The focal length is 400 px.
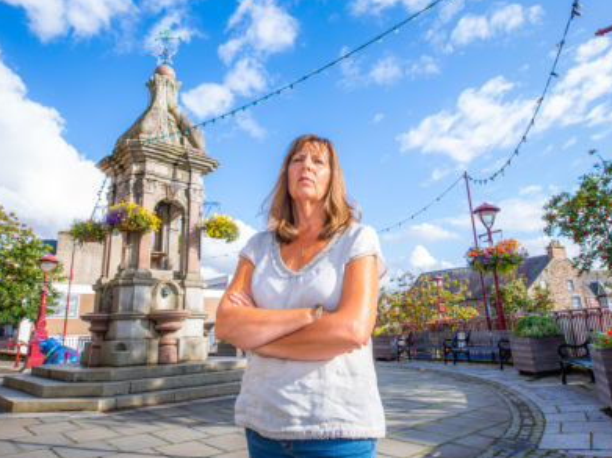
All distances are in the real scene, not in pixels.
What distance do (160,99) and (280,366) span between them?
10465 mm

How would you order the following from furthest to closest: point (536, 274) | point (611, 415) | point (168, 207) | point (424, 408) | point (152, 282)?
point (536, 274) > point (168, 207) > point (152, 282) > point (424, 408) > point (611, 415)

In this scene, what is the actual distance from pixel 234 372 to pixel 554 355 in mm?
6669

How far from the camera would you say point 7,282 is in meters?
17.6

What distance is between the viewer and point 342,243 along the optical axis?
1341 millimetres

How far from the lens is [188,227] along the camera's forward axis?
375 inches

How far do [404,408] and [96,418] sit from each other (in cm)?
454

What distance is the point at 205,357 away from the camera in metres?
8.86

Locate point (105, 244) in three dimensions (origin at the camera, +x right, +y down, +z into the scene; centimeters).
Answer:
(-451, 37, 926)

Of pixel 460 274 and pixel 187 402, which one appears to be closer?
pixel 187 402

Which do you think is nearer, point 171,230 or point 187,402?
point 187,402

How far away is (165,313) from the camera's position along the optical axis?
802 cm

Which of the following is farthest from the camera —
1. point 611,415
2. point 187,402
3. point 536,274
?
point 536,274

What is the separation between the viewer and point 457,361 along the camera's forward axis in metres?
11.6

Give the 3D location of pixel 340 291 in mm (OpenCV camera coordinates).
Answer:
(113, 203, 1270)

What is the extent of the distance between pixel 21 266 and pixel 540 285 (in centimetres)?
3192

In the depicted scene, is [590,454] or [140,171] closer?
[590,454]

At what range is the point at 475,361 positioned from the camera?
437 inches

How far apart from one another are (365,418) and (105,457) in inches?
159

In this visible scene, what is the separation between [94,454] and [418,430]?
11.6 ft

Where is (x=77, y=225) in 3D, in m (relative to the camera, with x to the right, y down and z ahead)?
(-4.80, -0.05, 8.68)

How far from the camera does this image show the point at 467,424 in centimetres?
484

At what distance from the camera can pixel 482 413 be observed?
537 cm
